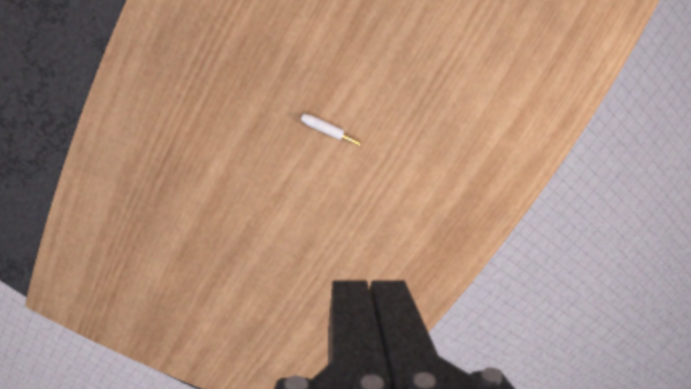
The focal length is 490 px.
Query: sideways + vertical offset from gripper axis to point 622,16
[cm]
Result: Right: 28.8 centimeters, up: 8.0 centimeters
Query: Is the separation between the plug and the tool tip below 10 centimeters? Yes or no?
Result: No
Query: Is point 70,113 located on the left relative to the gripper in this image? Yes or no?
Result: Yes
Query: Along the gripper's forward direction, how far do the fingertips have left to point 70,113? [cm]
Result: 29.5 centimeters
